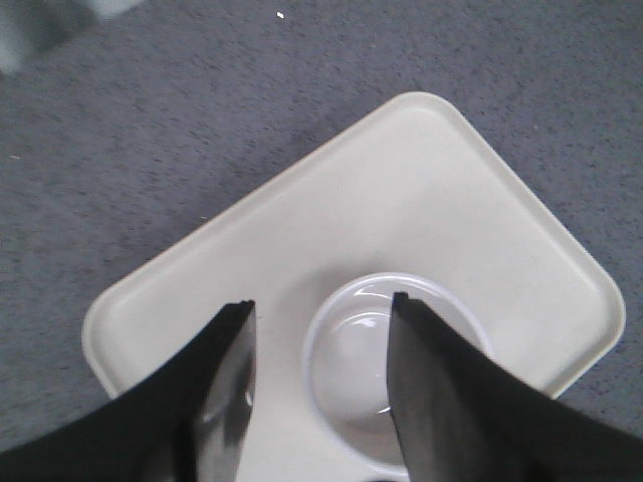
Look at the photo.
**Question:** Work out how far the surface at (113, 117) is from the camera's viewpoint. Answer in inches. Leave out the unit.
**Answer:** 14.5

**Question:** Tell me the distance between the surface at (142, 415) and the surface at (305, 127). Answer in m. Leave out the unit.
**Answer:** 0.318

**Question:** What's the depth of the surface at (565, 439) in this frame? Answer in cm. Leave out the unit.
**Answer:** 6.4

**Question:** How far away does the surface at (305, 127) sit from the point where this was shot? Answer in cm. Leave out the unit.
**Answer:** 37.2

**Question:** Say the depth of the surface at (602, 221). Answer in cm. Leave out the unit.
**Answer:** 36.2

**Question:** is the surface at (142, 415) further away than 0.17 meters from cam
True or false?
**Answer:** false

